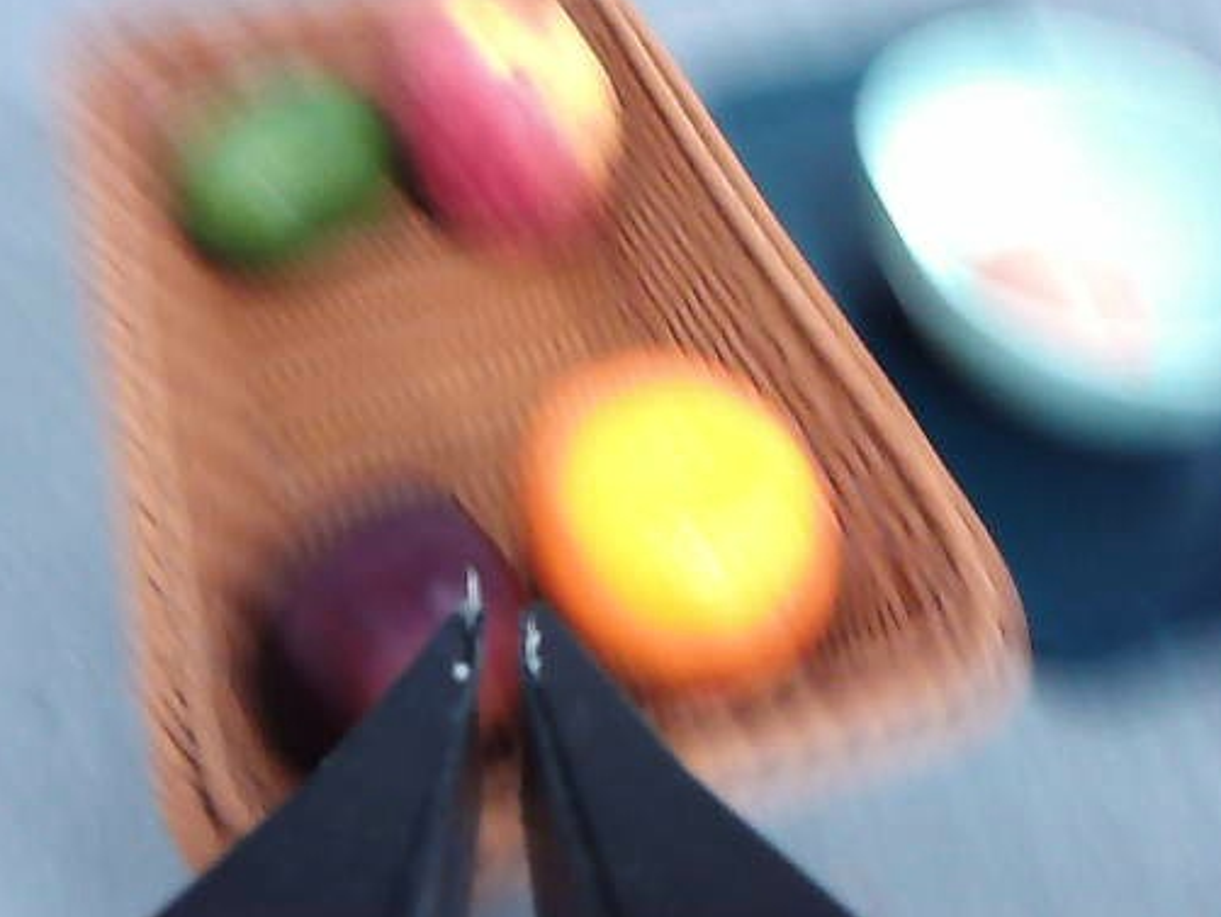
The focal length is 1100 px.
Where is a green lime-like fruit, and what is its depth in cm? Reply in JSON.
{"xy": [288, 164], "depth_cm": 35.4}
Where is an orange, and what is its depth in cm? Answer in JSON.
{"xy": [682, 524], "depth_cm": 26.3}
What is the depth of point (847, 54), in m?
0.53
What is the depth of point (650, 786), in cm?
8.7
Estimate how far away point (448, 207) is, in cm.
36.2
